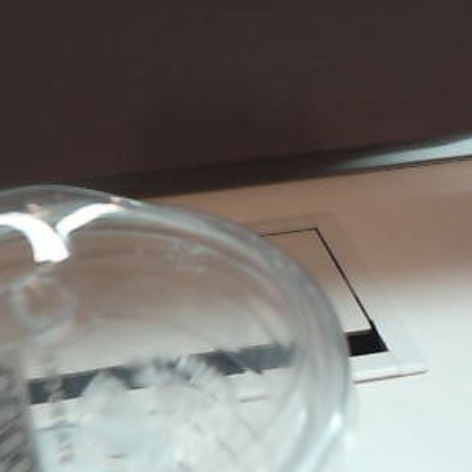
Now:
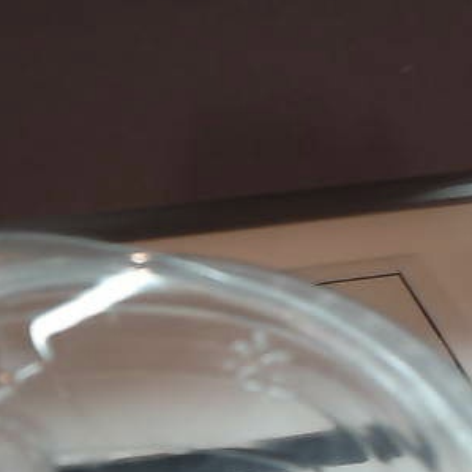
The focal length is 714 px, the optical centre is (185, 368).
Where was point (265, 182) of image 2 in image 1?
[210, 154]
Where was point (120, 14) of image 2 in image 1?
[90, 21]
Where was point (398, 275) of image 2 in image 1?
[315, 230]
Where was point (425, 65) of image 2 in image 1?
[333, 60]
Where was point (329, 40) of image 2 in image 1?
[256, 41]
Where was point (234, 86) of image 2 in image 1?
[182, 77]
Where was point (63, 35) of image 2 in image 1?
[45, 37]
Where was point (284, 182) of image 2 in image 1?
[225, 154]
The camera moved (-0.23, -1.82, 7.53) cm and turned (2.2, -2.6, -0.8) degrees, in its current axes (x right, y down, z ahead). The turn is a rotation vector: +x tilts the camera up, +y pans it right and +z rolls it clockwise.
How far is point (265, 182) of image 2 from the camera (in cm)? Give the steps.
Same point in image 1: (210, 154)
Lens distortion: small
With the camera's turn undone = (210, 154) rotated by (-2.2, 2.6, 0.8) degrees = (245, 184)
Parallax in x = 245 − 265 = -20 px
Pixels from centre = 245 − 185 = 60 px
Depth = (focal length × move right − pixels from centre × move ahead) / parallax = (714 × (-0.23) − 60 × 7.53) / (-20) = (-164.22 − 451.8) / (-20) = -616.02 / (-20) = 30.8 cm
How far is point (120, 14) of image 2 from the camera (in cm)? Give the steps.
Same point in image 1: (90, 21)
Lens distortion: small
With the camera's turn undone = (90, 21) rotated by (-2.2, 2.6, 0.8) degrees = (129, 55)
Parallax in y = 55 − 14 = 41 px
Pixels from centre = 55 − 368 = -313 px
Depth = (focal length × move down − pixels from centre × move ahead) / parallax = (714 × (-1.82) − (-313) × 7.53) / 41 = (-1299.48 − (-2356.89)) / 41 = 1057.41 / 41 = 25.8 cm
